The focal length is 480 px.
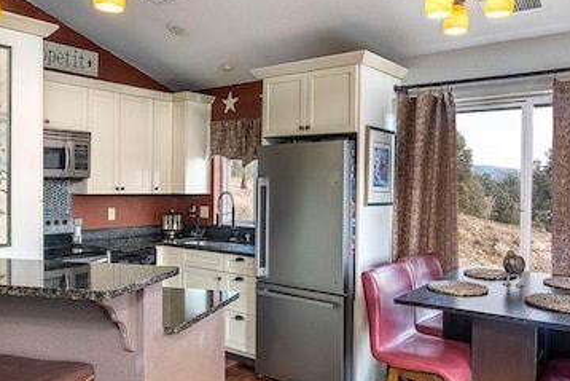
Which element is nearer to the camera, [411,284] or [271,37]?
[411,284]

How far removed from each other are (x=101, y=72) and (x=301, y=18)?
220 cm

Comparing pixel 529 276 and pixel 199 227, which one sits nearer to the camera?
pixel 529 276

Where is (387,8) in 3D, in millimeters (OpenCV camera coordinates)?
(688, -1206, 3173)

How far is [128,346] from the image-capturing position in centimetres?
165

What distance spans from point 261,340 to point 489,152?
7.13 feet

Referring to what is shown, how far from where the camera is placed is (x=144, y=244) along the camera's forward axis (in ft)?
15.9

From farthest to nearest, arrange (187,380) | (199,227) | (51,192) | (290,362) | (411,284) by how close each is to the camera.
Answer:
(199,227)
(51,192)
(290,362)
(411,284)
(187,380)

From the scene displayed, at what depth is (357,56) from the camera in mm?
3248

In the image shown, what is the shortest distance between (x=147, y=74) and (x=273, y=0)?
2115 mm

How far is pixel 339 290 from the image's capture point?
3.23 m

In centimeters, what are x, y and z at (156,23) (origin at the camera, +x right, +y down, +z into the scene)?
(-106, -139, 404)

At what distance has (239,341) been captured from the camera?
4011 mm

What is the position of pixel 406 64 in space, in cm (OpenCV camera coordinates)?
(96, -98, 373)

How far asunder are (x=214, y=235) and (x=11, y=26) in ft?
8.65

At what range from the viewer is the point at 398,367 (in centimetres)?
251

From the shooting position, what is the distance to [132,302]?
1.65m

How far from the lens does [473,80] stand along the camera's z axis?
3302 millimetres

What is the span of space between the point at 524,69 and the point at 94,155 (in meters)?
3.51

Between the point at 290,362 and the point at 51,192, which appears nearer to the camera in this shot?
the point at 290,362

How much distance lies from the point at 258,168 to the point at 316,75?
80 centimetres

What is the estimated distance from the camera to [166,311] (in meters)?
1.94

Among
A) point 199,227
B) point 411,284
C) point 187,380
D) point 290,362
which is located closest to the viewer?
point 187,380
